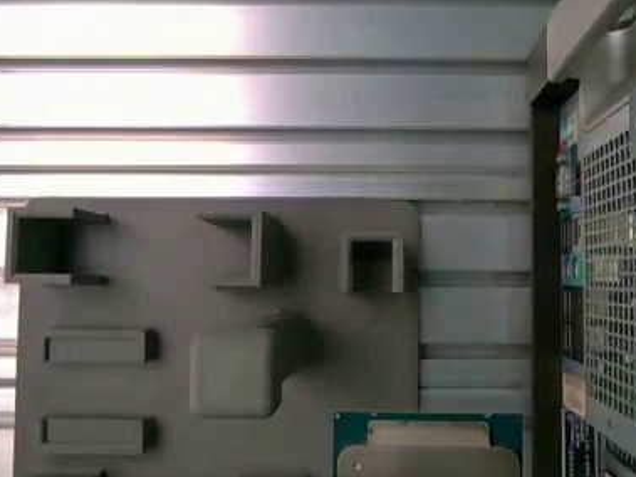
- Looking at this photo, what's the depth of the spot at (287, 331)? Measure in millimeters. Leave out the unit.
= 321
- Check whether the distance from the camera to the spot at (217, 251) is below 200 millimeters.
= No
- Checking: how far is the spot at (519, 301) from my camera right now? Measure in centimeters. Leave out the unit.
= 35.9
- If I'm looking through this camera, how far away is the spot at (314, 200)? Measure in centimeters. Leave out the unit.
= 37.0
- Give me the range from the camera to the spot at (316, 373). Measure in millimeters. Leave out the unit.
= 363
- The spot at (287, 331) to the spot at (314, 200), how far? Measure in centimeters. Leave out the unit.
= 8.3
